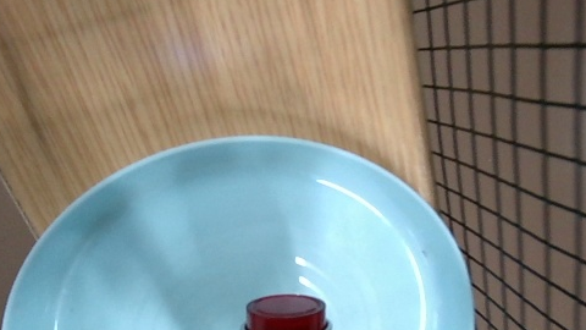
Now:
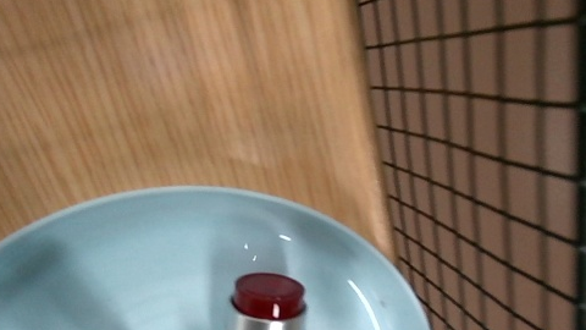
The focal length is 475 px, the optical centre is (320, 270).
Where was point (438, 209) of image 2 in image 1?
[480, 157]
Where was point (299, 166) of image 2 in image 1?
[351, 123]
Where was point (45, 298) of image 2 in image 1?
[127, 241]
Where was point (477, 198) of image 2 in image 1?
[518, 142]
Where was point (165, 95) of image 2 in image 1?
[234, 57]
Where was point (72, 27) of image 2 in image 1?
out of view
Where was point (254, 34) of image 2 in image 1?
[313, 0]
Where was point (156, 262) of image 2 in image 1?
[222, 210]
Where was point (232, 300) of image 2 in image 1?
moved
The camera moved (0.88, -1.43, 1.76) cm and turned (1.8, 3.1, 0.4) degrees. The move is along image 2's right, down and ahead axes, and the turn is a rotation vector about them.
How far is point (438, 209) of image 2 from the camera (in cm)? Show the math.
Match in image 1: (480, 157)
Lens distortion: small
With the camera's turn undone = (480, 157) rotated by (-1.8, -3.1, -0.4) degrees = (450, 173)
Disparity in y = 173 - 209 = -36 px
Pixels from centre = 173 - 270 = -97 px
Depth = (focal length * move down - pixels from centre * move ahead) / disparity = (475 * (-1.43) - (-97) * 1.76) / (-36) = (-679.25 - (-170.72)) / (-36) = -508.53 / (-36) = 14.1 cm
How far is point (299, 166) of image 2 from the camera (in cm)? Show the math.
Match in image 1: (351, 123)
Lens distortion: small
With the camera's turn undone = (351, 123) rotated by (-1.8, -3.1, -0.4) degrees = (324, 139)
Disparity in y = 139 - 166 = -27 px
Pixels from centre = 139 - 270 = -131 px
Depth = (focal length * move down - pixels from centre * move ahead) / disparity = (475 * (-1.43) - (-131) * 1.76) / (-27) = (-679.25 - (-230.56)) / (-27) = -448.69 / (-27) = 16.6 cm
